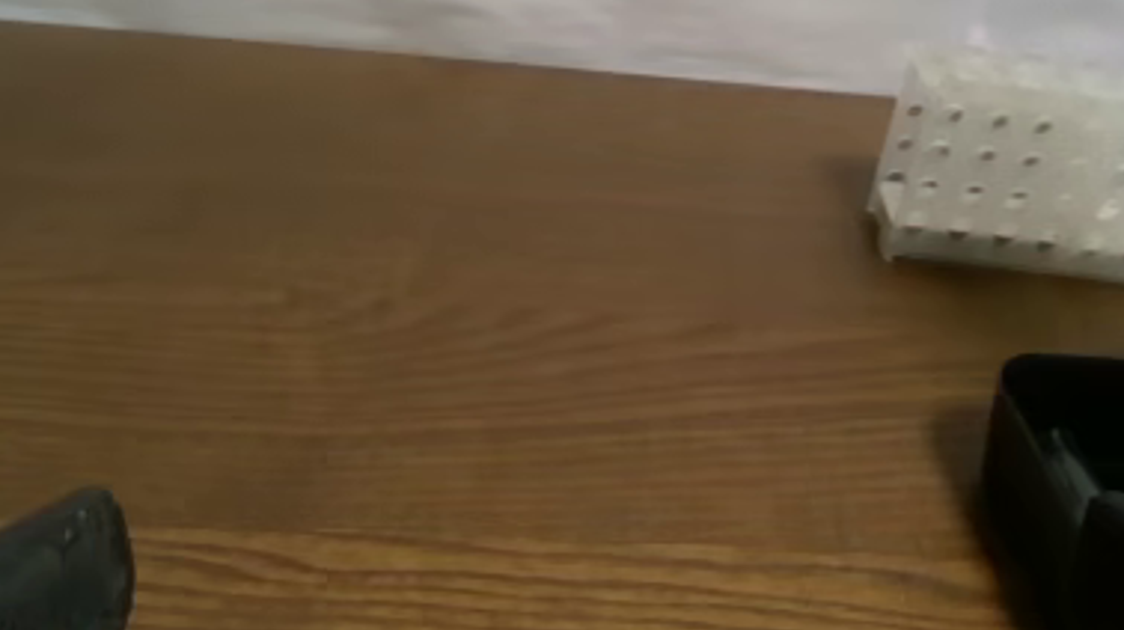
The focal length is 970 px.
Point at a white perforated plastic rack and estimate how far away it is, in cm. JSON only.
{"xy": [1066, 167], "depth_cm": 46.9}
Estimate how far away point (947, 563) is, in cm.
31.6
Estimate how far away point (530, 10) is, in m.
0.623
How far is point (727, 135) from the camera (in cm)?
57.6
